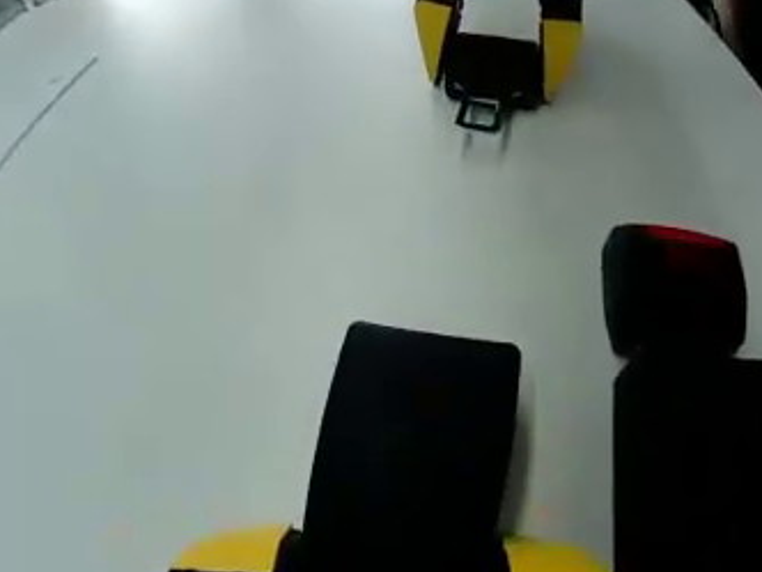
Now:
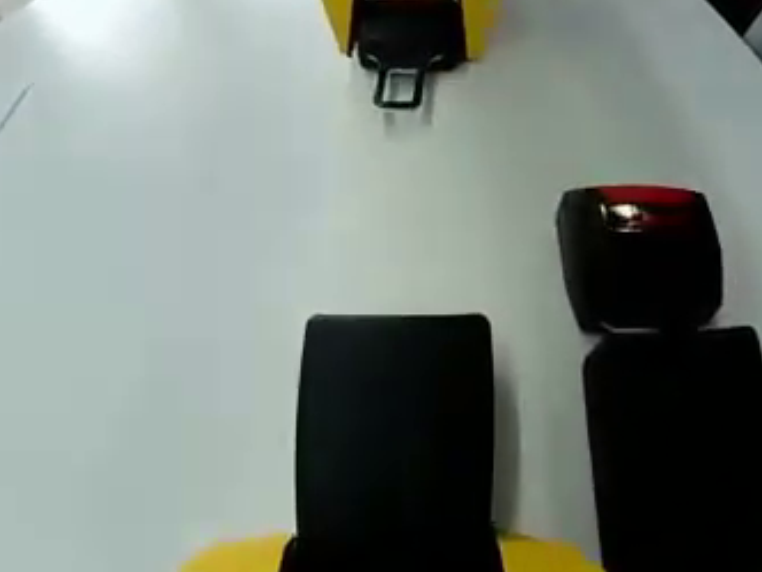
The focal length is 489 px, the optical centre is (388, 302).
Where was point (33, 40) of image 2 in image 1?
[101, 16]
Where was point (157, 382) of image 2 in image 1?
[197, 351]
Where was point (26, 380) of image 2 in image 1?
[57, 331]
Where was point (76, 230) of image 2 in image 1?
[131, 199]
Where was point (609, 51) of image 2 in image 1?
[658, 111]
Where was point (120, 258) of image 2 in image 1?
[174, 230]
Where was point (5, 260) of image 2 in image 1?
[51, 216]
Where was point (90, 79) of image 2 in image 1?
[158, 62]
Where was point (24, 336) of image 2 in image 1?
[61, 290]
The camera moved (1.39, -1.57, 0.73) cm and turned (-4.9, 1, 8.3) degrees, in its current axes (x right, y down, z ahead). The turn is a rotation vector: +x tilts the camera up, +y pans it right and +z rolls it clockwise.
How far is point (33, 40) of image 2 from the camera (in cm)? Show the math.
Same point in image 1: (101, 16)
Lens distortion: too large to triangulate
Estimated depth ≈ 38.7 cm
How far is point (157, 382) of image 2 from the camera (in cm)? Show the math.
Same point in image 1: (197, 351)
Lens distortion: too large to triangulate
Estimated depth ≈ 16.6 cm
